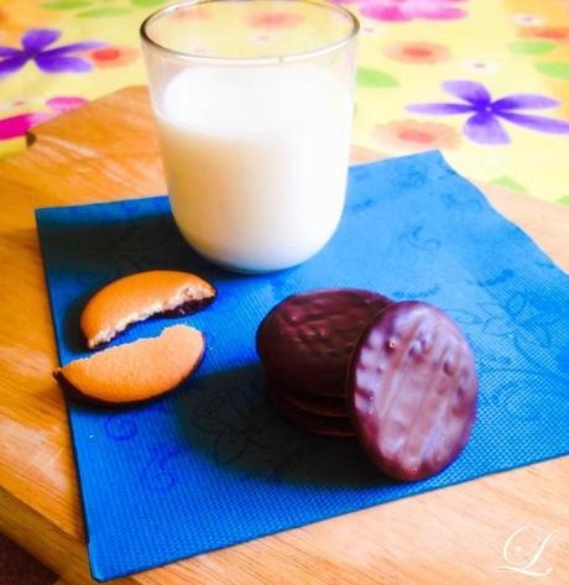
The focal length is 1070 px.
Measured across, the white milk comes to 74 mm.
The actual length of the stack of chocolate cookies at (374, 375) is close to 74 mm.
Measured point to point, the white milk at (256, 161) and the stack of chocolate cookies at (374, 375) are 98 mm apart.
